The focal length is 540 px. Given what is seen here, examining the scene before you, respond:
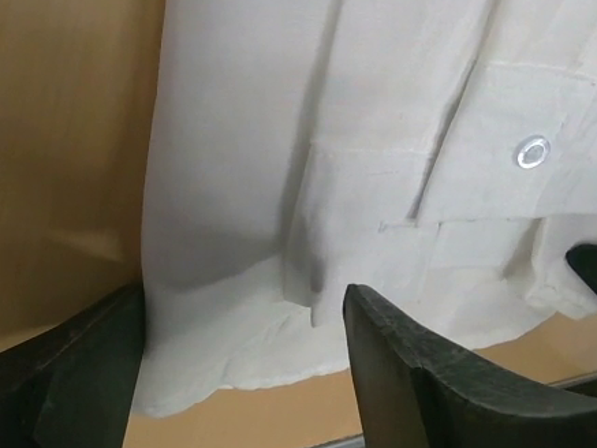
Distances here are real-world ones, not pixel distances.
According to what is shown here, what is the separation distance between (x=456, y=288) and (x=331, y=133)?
11.5 centimetres

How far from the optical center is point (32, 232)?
11.7 cm

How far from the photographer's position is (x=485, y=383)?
0.260ft

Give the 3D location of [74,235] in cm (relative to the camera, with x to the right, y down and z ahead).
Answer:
(-5.3, 0.3, 12.3)

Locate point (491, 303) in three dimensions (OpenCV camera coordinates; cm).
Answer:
(8.7, 3.6, 24.8)

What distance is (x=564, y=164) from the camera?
197 mm

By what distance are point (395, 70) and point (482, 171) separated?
0.189 ft

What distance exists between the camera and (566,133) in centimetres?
18.5

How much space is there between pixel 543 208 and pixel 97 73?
0.169 m

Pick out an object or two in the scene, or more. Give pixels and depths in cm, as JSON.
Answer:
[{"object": "silver button", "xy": [532, 152], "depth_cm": 18.1}]

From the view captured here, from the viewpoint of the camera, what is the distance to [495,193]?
185 millimetres

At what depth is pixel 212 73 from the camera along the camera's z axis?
0.110 metres

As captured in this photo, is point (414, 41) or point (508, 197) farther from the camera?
point (508, 197)

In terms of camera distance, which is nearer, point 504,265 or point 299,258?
point 299,258

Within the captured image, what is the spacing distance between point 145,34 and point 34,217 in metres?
0.047

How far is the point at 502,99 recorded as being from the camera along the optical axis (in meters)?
0.158

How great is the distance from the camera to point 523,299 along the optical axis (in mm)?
258

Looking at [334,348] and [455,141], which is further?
[455,141]
